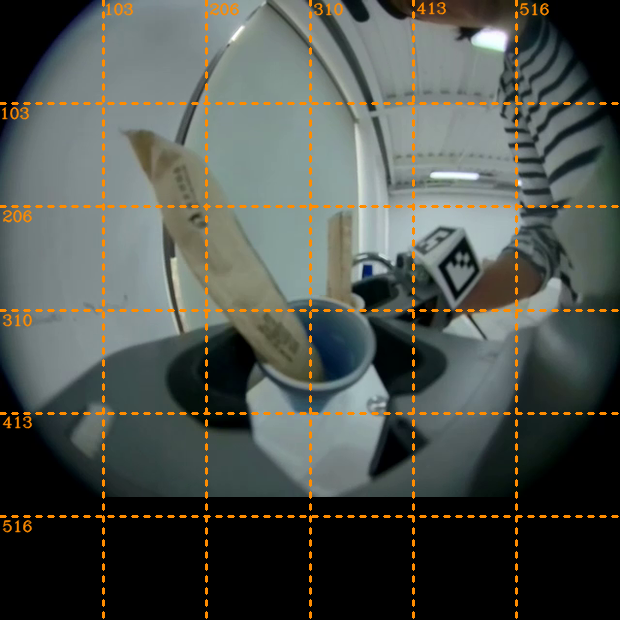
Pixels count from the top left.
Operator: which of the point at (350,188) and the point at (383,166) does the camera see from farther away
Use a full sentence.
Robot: When the point at (350,188) and the point at (383,166) are compared by camera distance, the farther is the point at (383,166).
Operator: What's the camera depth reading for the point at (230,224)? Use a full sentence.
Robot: From the lens, the point at (230,224) is about 66 mm away.
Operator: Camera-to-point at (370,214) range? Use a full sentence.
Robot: The camera sees the point at (370,214) at a depth of 1442 mm.
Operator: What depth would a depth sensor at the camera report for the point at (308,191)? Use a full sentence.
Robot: The photo places the point at (308,191) at a depth of 621 mm.
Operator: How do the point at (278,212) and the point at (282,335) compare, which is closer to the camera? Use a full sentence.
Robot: Between the point at (278,212) and the point at (282,335), the one more in the foreground is the point at (282,335).
